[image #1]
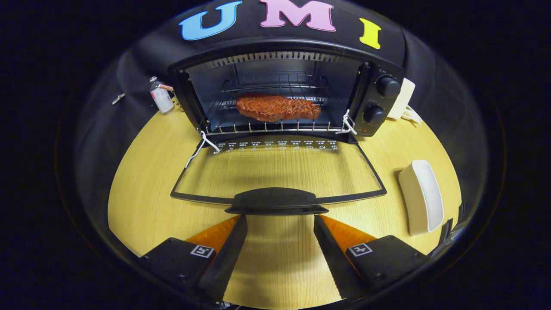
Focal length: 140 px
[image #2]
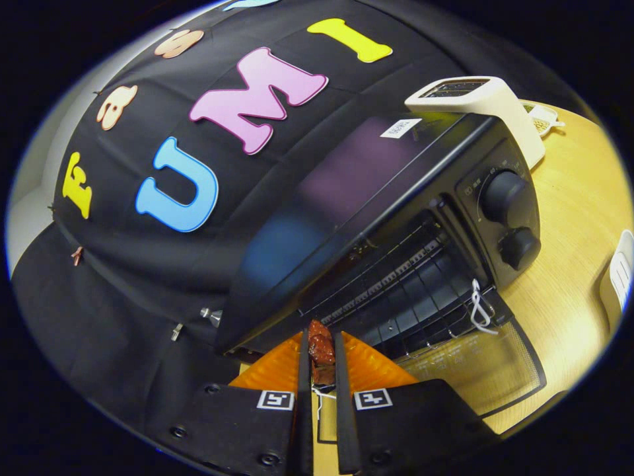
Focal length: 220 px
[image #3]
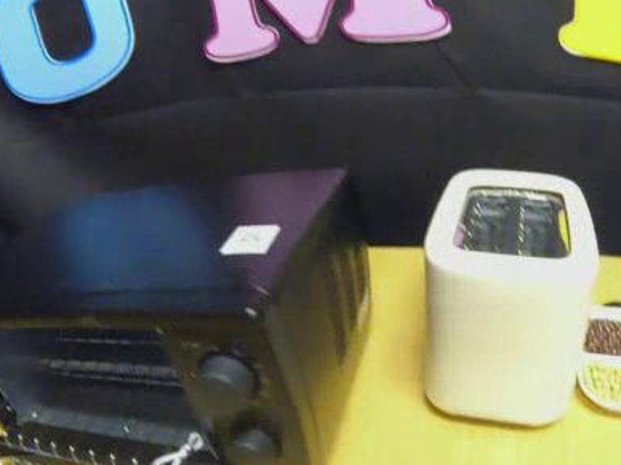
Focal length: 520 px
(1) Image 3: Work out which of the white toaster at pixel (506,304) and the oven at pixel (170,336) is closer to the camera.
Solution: oven
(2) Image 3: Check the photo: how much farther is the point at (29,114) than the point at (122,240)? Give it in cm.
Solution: 47.7
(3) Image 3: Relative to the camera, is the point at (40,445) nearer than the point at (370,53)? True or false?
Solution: true
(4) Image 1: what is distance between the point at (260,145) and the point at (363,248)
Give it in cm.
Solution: 23.0
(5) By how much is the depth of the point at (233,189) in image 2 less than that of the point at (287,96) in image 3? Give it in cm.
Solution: 13.2
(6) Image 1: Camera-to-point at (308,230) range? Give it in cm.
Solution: 16.0
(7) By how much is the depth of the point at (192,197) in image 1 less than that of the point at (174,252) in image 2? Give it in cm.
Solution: 54.0
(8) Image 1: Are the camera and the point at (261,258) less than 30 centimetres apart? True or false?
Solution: true
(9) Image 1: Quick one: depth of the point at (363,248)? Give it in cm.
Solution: 6.2
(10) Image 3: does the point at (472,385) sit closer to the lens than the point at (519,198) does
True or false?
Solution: true
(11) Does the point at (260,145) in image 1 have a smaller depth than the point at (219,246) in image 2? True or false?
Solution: true
